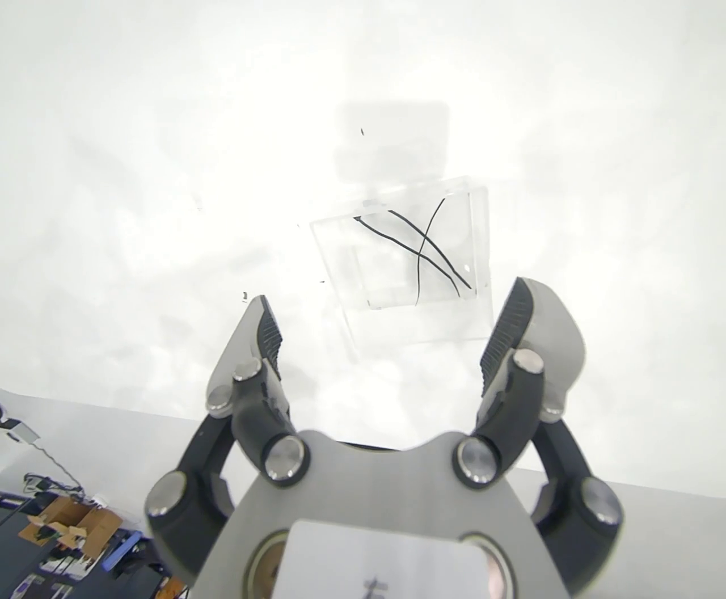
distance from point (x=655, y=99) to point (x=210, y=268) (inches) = 11.9
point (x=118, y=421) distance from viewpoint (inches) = 18.0
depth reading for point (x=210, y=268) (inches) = 8.4
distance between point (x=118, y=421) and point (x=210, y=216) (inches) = 21.2
